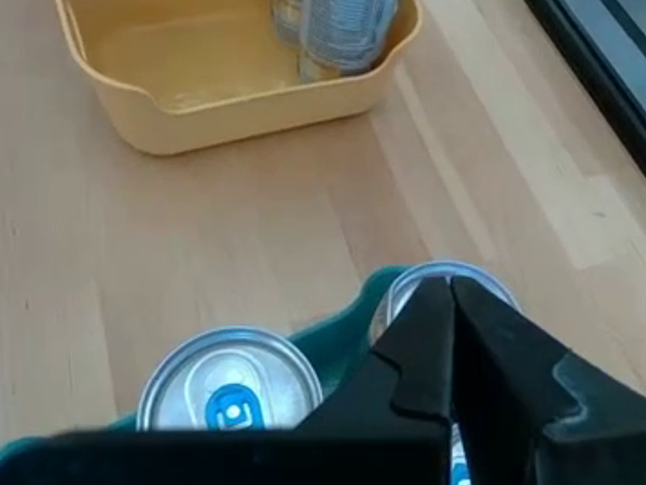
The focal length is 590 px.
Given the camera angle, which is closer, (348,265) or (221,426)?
(221,426)

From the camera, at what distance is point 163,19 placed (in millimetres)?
431

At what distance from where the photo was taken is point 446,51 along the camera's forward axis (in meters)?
0.462

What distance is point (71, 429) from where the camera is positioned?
300 millimetres

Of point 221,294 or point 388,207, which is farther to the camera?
point 388,207

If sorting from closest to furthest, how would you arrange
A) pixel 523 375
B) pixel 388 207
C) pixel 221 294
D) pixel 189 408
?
pixel 523 375 < pixel 189 408 < pixel 221 294 < pixel 388 207

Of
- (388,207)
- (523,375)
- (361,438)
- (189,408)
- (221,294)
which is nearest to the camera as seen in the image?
(361,438)

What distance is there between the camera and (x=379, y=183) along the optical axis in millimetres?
389

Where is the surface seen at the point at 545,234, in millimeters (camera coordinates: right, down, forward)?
(151, -5, 383)

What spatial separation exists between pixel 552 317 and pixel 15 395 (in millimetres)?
294

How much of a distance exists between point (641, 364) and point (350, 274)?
188 millimetres

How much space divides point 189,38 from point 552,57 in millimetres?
295

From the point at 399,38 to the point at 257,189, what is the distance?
0.132m

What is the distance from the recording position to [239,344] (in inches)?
7.44

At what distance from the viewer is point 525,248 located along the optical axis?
37.6 centimetres

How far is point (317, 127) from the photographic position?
1.337ft

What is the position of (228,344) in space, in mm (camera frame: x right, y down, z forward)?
(-28, 31, 189)

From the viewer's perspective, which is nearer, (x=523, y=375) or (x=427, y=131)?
(x=523, y=375)

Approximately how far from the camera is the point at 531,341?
3.05 inches

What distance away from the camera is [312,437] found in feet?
0.118

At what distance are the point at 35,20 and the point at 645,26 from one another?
2.066 meters

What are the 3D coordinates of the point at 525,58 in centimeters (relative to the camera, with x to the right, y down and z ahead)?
(17.0, -15.4, 46.8)

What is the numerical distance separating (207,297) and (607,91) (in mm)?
341
